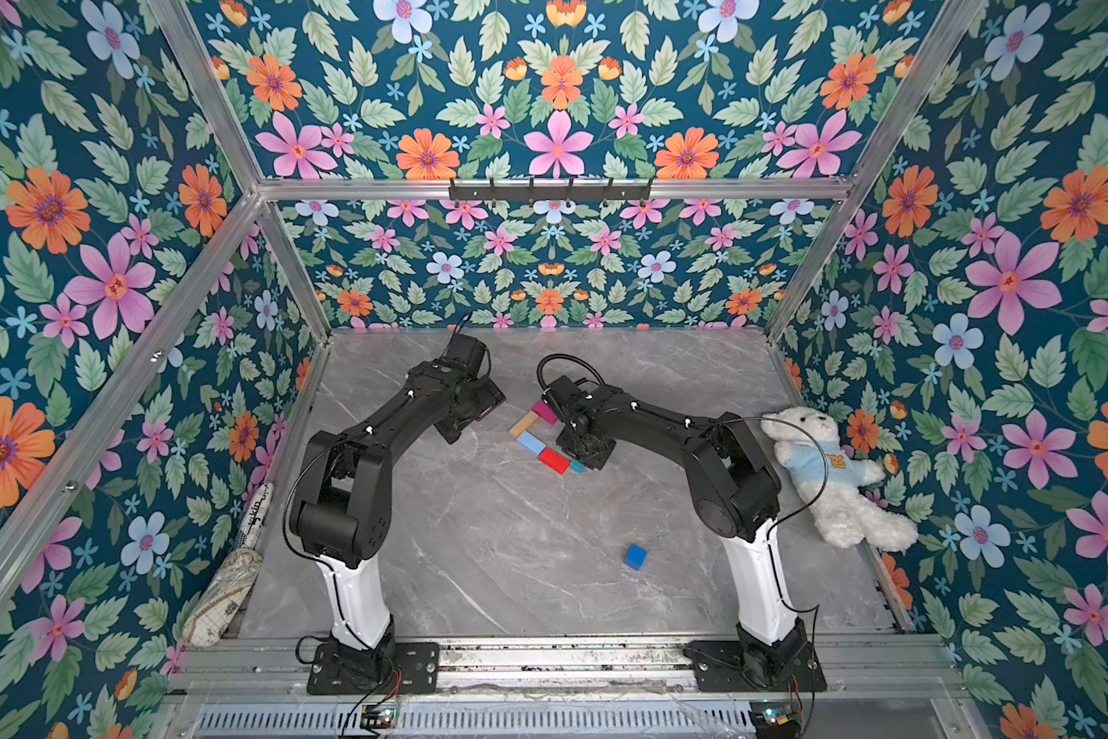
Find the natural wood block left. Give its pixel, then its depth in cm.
(531, 418), 104.8 cm
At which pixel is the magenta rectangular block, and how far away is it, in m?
(541, 408), 1.062 m
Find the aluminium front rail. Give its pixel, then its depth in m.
(899, 666), 0.764 m
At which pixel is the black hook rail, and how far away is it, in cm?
(571, 192), 93.9 cm
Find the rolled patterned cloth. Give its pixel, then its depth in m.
(215, 613), 0.779 m
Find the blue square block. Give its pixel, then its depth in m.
(635, 558), 0.859 m
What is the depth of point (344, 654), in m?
0.65
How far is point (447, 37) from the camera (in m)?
0.75
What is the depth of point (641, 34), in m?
0.76
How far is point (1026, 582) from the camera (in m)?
0.65
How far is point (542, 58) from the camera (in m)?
0.78
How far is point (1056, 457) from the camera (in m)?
0.61
